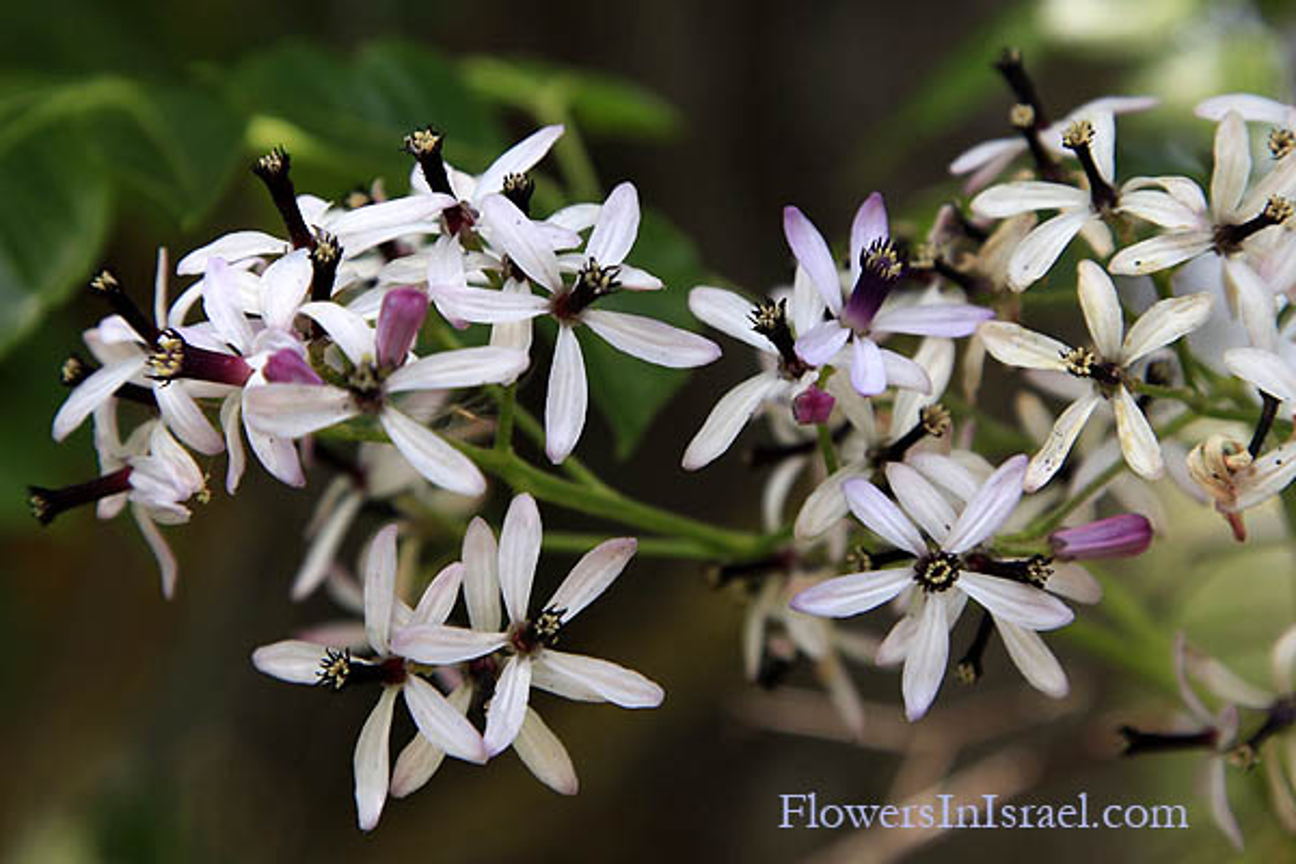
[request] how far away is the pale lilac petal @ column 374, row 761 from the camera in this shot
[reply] 12.4 centimeters from the camera.
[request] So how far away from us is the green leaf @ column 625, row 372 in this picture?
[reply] 15.2 centimeters, roughly.
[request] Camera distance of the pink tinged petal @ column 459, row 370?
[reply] That's 11.9 centimeters.
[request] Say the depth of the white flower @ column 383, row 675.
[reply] Approximately 12.5 centimeters.
